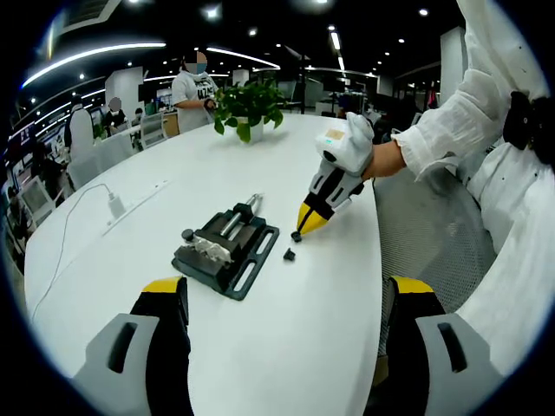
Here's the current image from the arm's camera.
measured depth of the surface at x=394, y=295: 7.6cm
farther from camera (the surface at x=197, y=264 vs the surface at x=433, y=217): The surface at x=433, y=217
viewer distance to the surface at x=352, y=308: 20.2cm
